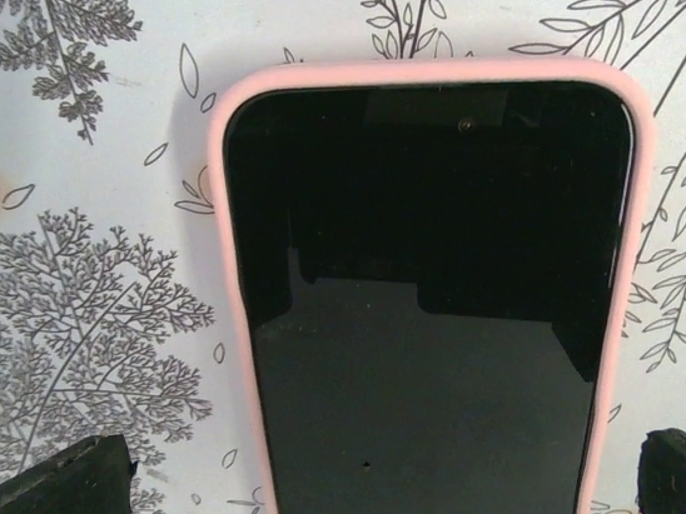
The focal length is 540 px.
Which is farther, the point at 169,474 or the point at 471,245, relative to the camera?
the point at 169,474

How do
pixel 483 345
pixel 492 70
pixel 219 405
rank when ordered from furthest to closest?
pixel 219 405, pixel 483 345, pixel 492 70

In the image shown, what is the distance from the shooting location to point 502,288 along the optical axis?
0.10m

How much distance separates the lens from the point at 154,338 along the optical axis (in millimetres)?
128

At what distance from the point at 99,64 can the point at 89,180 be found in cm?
2.4

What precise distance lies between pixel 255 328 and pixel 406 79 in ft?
0.19

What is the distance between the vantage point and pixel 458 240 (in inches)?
3.98

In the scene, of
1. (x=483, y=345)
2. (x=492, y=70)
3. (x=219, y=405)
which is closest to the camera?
(x=492, y=70)

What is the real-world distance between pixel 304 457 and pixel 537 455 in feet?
0.18

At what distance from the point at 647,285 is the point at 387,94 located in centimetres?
6.7

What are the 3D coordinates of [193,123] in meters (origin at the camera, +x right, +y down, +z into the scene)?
(-0.029, -0.026, 0.106)

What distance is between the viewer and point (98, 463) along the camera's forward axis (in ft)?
0.28

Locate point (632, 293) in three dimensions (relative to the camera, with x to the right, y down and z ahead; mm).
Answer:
(60, 8, 109)

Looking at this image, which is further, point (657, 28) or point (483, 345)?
point (483, 345)

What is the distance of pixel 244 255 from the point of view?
109 mm

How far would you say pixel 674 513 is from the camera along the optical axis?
3.12 inches

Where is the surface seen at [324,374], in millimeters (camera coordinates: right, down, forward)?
(-4, 26, 119)

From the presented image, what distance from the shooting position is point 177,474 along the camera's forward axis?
146mm

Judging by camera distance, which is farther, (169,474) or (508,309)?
(169,474)

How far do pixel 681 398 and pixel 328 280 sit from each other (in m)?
0.09

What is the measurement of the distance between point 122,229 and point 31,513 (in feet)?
0.20

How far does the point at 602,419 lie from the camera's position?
0.12m

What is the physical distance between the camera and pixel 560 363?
0.11 m
